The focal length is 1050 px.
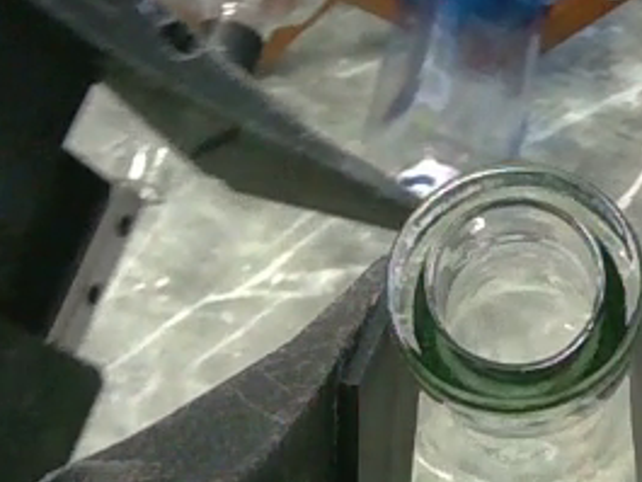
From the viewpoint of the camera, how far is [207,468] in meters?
0.08

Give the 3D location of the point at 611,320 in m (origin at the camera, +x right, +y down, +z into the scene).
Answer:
(0.036, 0.010, 0.127)

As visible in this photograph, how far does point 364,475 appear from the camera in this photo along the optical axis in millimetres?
109

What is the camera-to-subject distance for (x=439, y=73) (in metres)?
0.49

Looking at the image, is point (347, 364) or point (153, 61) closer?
point (347, 364)

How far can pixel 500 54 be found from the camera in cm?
50.3

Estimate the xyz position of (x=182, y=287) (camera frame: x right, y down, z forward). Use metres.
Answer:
(-0.071, 0.024, 0.609)

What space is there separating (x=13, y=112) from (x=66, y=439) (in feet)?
0.27

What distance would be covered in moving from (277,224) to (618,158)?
192mm

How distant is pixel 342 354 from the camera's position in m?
0.11

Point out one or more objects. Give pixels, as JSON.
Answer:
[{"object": "clear glass wine bottle", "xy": [517, 287]}]

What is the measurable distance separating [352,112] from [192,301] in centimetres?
13.7

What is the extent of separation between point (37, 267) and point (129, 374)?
32.1cm

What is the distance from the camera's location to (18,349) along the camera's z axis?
0.27m

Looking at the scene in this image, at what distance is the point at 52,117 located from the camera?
0.26 m

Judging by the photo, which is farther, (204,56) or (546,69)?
(546,69)

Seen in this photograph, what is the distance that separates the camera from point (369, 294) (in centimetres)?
13.0
